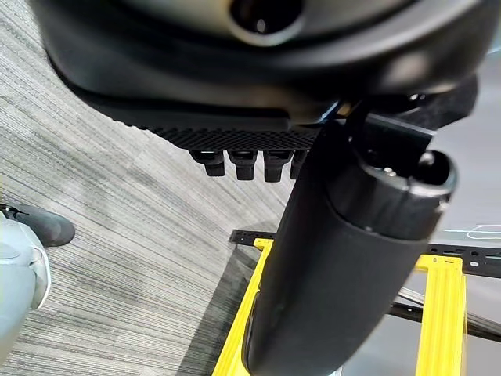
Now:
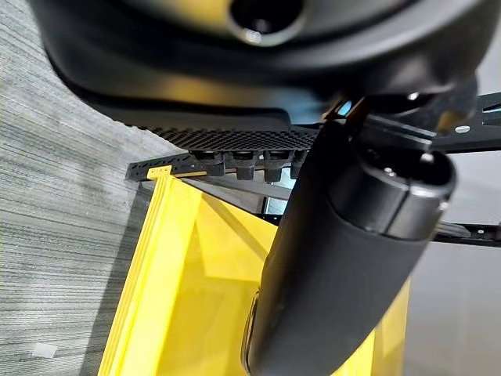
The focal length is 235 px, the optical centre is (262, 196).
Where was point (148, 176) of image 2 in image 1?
[254, 244]
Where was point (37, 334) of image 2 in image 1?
[147, 357]
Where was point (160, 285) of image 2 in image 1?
hidden
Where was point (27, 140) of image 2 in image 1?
[185, 206]
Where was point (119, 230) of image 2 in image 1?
[216, 280]
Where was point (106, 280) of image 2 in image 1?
[199, 321]
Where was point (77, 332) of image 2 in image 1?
[171, 363]
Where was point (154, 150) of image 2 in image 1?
[249, 221]
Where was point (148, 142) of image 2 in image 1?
[247, 214]
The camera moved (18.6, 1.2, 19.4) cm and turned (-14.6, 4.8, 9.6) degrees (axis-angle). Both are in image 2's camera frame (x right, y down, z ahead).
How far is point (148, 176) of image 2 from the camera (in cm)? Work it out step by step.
In image 1: (254, 244)
Lens distortion: small
Corrected for the turn = (254, 244) rotated by (14.6, -4.8, -9.6) degrees = (238, 186)
Parallax in x = 238 - 148 = 90 px
Pixels from centre = 238 - 262 = -24 px
Depth = (focal length × move right - pixels from centre × move ahead) / parallax = (235 × 18.6 - (-24) × 19.4) / 90 = (4371 - (-465.6)) / 90 = 4836.6 / 90 = 53.7 cm
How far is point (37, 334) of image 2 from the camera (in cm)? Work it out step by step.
In image 1: (147, 357)
Lens distortion: too large to triangulate
Depth by eye ≈ 49.2 cm
